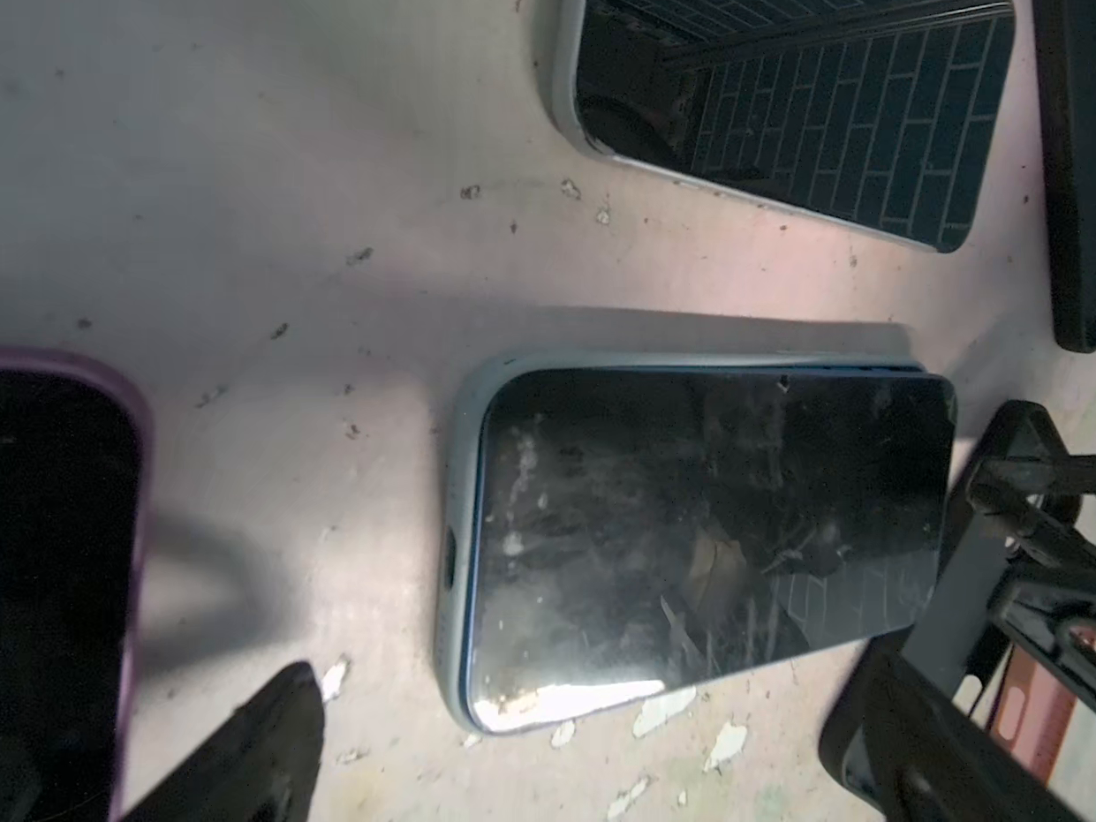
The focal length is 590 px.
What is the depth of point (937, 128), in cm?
16.7
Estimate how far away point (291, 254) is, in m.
0.10
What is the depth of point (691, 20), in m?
0.12
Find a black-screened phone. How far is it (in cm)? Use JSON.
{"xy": [700, 524], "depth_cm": 13.4}
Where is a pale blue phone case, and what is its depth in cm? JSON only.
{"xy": [462, 496], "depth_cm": 11.0}
